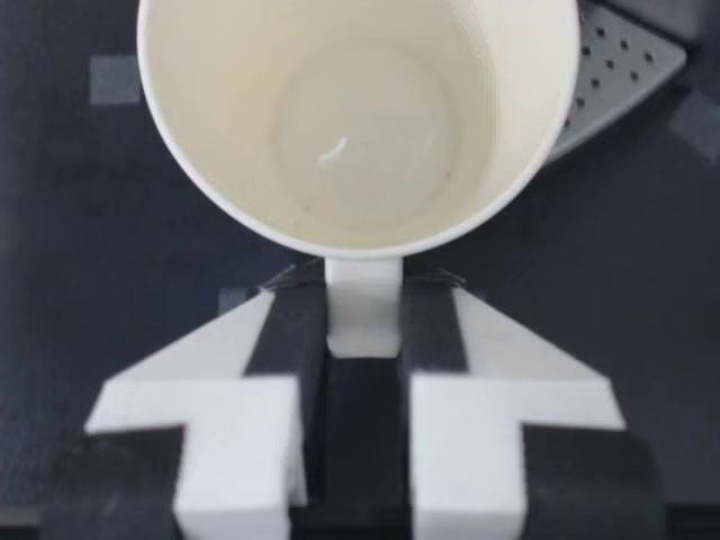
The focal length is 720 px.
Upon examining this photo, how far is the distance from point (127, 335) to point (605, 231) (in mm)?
182

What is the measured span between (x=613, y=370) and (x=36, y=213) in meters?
0.22

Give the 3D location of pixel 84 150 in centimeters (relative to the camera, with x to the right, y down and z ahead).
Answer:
(-10.2, -4.9, 26.8)

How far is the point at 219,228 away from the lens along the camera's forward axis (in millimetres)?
267

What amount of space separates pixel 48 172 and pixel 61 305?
0.05 metres

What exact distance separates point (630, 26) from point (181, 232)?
0.17 metres

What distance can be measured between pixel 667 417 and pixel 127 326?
7.91 inches

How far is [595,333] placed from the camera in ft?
0.87

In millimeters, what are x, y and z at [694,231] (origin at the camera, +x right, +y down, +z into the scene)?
(128, -19, 271)

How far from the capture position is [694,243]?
0.27m

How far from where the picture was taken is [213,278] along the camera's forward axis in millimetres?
265

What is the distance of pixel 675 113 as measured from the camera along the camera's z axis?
27.5cm

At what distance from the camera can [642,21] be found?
9.70 inches

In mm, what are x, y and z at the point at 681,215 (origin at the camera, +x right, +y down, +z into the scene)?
(123, -25, 271)

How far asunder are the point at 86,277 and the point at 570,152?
181 mm

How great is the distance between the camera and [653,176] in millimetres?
273

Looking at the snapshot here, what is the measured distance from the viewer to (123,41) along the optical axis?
273mm

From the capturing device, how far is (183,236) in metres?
0.27
